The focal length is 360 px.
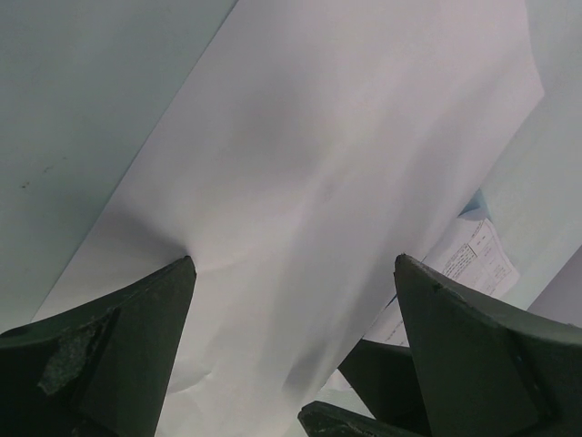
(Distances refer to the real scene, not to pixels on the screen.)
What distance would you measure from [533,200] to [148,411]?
1.338 ft

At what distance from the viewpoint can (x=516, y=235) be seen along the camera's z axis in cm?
40.0

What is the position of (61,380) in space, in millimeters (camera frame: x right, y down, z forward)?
(-44, 31, 67)

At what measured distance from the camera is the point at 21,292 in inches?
4.27

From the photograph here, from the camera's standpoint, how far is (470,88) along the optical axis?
19.6cm

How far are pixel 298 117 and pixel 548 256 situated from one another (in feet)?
2.039

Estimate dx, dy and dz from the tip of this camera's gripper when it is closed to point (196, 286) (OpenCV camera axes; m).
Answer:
(-0.038, 0.010, 0.001)

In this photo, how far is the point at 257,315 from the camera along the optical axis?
0.608ft

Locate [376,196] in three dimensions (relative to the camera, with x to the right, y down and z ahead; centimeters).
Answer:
(4.8, -1.3, 19.7)

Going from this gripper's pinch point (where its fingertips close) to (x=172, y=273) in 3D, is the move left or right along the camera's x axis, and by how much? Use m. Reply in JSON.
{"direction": "left", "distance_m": 0.041}

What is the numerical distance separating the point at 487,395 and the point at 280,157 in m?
0.102

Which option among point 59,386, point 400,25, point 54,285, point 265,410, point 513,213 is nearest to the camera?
point 59,386

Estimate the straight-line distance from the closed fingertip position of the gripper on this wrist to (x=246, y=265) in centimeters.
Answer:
2.2

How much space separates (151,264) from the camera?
0.130 meters

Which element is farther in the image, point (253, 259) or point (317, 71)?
point (253, 259)

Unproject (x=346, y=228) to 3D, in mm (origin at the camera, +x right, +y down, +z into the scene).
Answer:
(31, 4, 194)

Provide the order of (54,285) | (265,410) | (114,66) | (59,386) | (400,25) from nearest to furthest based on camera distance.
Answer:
(59,386) → (114,66) → (54,285) → (400,25) → (265,410)

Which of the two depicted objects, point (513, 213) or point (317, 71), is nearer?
point (317, 71)

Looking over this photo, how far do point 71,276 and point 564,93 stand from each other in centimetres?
34.9

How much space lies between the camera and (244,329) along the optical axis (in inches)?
7.25

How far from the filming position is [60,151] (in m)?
0.096

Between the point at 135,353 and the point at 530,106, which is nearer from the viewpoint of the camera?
the point at 135,353

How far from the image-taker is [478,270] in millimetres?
385

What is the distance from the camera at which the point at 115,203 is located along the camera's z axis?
11.1cm

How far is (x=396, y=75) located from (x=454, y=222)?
0.518ft

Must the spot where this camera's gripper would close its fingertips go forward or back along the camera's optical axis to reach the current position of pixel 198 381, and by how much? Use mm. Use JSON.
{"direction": "forward", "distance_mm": 33}

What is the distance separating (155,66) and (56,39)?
0.023 m
